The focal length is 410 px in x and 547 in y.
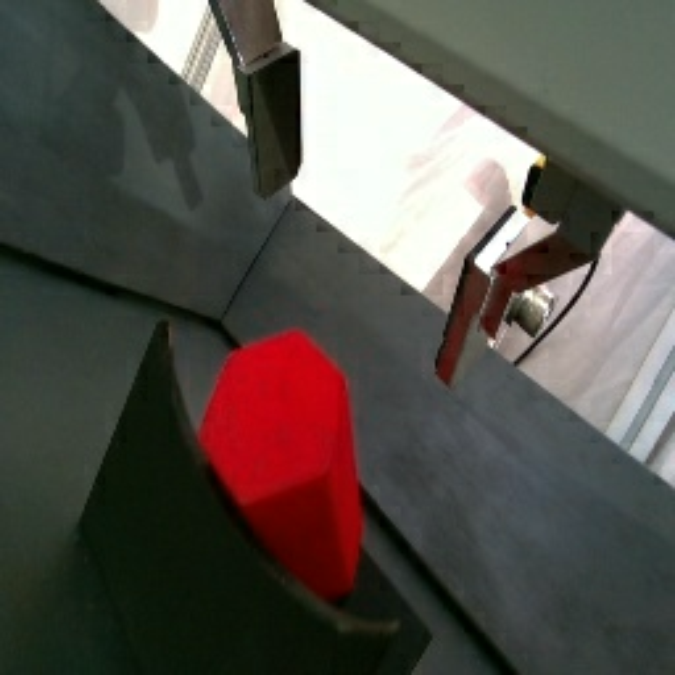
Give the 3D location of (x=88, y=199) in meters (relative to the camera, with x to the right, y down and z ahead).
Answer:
(-0.206, -0.091, 0.350)

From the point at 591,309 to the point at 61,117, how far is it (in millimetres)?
568

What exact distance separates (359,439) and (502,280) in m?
0.288

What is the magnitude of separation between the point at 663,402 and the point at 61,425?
20.06 inches

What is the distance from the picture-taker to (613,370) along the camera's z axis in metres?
0.468

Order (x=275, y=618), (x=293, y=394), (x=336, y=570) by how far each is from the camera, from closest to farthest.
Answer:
1. (x=275, y=618)
2. (x=293, y=394)
3. (x=336, y=570)

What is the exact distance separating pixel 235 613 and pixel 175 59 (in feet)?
3.202

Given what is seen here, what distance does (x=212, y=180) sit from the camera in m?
0.478

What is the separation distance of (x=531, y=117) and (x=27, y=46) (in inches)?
15.88

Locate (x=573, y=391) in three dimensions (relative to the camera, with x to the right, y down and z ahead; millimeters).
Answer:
(288, 45, 484)

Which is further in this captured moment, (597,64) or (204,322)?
(204,322)

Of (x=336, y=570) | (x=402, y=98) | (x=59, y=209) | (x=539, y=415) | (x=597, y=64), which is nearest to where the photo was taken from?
(x=597, y=64)

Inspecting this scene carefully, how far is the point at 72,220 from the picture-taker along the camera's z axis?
1.104 feet

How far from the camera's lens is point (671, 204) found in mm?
58

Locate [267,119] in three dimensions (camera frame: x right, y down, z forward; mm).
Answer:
(-21, -56, 139)

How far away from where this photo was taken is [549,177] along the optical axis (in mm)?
93

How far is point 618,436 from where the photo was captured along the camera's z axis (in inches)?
16.66

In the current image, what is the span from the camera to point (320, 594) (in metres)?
0.188

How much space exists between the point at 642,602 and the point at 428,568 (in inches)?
6.11

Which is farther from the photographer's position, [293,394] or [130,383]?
[130,383]

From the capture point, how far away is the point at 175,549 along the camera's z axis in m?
0.141

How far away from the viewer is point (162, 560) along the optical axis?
0.144 metres

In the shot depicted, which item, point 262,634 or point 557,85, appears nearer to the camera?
point 557,85
